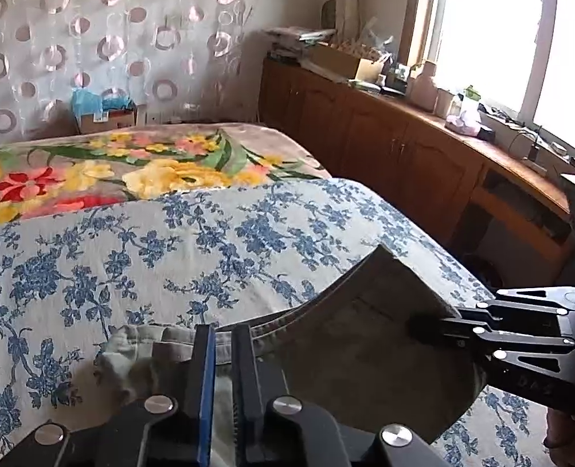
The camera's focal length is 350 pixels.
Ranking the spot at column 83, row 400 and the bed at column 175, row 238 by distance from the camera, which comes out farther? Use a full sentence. Ranking the spot at column 83, row 400 and the bed at column 175, row 238 by depth, the farther comes out as the bed at column 175, row 238.
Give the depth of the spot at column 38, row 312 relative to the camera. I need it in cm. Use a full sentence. The spot at column 38, row 312 is at a depth of 21.4 cm.
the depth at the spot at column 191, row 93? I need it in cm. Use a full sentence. Looking through the camera, the spot at column 191, row 93 is about 184.6 cm away.
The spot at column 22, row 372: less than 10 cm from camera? no
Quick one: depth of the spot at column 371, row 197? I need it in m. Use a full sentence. In this image, the depth of the spot at column 371, row 197 is roughly 0.498 m.
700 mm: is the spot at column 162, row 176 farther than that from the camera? yes
